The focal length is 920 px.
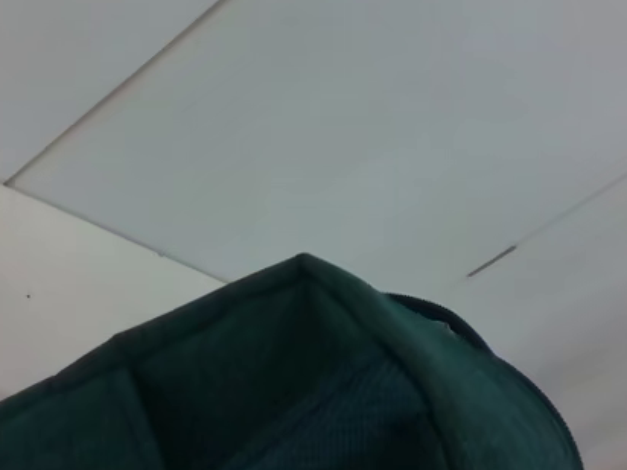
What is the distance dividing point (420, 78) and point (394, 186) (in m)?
0.096

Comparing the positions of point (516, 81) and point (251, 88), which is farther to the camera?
point (516, 81)

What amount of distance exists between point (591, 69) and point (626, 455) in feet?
3.264

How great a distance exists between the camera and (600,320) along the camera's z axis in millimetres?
908

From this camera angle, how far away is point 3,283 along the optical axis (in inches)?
16.37

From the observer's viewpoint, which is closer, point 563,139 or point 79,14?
point 79,14

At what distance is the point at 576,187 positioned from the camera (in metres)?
0.674

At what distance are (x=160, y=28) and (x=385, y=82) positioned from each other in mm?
139

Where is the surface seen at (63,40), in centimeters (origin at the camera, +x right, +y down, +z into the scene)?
(-10.9, -8.5, 39.9)

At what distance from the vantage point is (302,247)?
610 mm

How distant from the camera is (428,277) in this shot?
0.709 metres

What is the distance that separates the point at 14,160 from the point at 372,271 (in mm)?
296

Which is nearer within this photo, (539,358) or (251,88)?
(251,88)

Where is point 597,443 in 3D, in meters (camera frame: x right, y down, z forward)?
(0.382, 0.282, 1.289)

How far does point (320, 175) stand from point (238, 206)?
5.2 centimetres

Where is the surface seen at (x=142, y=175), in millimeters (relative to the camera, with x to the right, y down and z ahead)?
(-92, -32, 493)

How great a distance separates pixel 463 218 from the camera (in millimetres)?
652

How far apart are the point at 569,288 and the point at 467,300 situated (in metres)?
0.108

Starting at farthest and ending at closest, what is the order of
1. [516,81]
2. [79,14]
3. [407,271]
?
[407,271] > [516,81] > [79,14]

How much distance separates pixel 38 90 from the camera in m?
0.418

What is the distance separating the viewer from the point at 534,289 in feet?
2.612

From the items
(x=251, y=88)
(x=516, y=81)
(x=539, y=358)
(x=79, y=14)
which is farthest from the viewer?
(x=539, y=358)

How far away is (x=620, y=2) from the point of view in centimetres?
52.0
